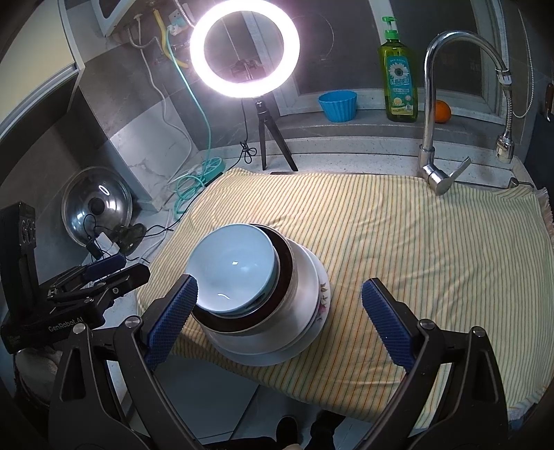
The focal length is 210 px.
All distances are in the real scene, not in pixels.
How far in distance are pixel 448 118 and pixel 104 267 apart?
734 mm

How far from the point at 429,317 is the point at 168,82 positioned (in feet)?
3.077

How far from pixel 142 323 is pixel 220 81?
20.63 inches

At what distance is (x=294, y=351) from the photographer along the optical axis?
22.0 centimetres

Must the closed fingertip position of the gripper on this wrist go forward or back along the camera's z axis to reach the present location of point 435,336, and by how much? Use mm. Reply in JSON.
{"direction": "back", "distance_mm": 72}

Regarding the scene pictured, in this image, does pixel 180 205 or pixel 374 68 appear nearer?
pixel 374 68

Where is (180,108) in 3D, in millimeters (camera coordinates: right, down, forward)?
(-371, -418, 674)

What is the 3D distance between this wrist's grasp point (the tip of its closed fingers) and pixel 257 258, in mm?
99

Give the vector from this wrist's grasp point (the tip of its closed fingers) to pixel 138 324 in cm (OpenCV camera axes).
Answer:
(-5.8, 0.7, -6.3)

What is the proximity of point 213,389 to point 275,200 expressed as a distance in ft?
2.914

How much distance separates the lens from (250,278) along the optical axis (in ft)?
0.700

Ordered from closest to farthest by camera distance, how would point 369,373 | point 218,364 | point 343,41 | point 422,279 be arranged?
1. point 369,373
2. point 422,279
3. point 218,364
4. point 343,41

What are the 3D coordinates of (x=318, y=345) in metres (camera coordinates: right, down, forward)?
(0.053, 0.165, 0.241)

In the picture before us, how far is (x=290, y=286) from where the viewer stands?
21.2 centimetres

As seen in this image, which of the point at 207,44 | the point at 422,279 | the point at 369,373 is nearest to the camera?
the point at 369,373

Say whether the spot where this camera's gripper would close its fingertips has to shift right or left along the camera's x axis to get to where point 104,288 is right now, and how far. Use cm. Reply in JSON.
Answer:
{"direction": "left", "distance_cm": 13.2}

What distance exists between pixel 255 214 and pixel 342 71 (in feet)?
1.620

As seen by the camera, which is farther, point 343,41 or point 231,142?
point 231,142

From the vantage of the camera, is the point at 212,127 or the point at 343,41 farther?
the point at 212,127

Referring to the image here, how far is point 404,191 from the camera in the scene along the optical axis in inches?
14.18

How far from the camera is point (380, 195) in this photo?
1.227 ft

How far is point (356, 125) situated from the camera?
1.637 feet

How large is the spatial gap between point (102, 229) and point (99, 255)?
0.363 feet

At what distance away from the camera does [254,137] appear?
0.668m

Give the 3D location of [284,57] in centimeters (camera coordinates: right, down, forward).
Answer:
(1.4, -33.9, 35.7)

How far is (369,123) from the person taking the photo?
0.484 metres

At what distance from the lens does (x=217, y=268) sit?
0.237 meters
